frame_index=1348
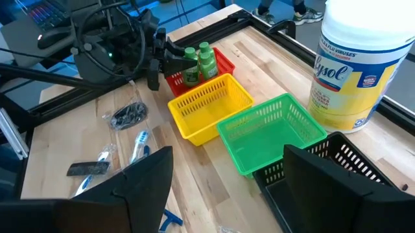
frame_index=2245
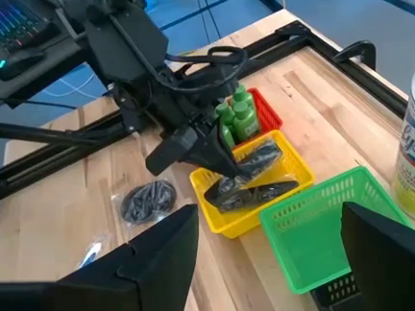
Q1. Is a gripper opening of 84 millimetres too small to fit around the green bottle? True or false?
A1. false

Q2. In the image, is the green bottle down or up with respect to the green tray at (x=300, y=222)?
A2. up

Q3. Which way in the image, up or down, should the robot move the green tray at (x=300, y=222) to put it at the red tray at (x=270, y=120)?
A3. up

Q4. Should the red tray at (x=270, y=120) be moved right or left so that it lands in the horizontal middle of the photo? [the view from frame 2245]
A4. left

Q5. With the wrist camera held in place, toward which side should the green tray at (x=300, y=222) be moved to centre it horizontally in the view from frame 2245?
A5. left

